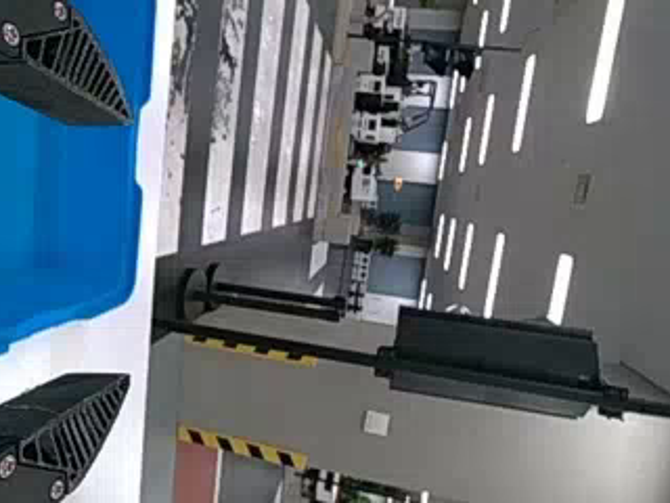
Q1. For this image, determine the depth of pixel column 246, row 206. I need it in m. Roughly is fine.
A1. 3.4 metres

Q2. Depth of pixel column 648, row 38 from the viewer? I need it in m. Roughly is fine.
A2. 3.5 metres

Q3. Pixel column 560, row 254 and pixel column 248, row 158: distance? I need it in m. Roughly is fine.
A3. 3.1 metres

Q4. Pixel column 248, row 158 is how far from the camera? I need it in m. Roughly is fine.
A4. 3.3 metres

Q5. Now find how far pixel column 648, row 38 is from pixel column 543, row 164. I need it in m. Roughly is fine.
A5. 1.9 metres

Q6. What's the distance between pixel column 170, row 221 and pixel column 246, row 206? I need it in m. Roughly is fine.
A6. 1.2 metres

Q7. Checking: how far is pixel column 170, row 221 from my camera right now? I need it in m. Roughly is fine.
A7. 2.3 metres

Q8. Does pixel column 543, row 164 appear closer to the camera than pixel column 560, row 254 in this picture?
A8. no

